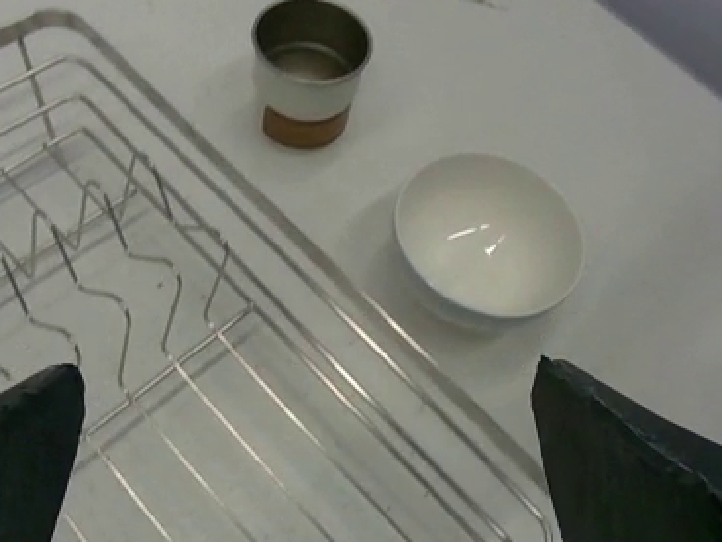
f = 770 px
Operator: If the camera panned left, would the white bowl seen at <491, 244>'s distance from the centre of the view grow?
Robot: Yes.
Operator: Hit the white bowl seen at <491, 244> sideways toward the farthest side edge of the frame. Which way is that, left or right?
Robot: Left.
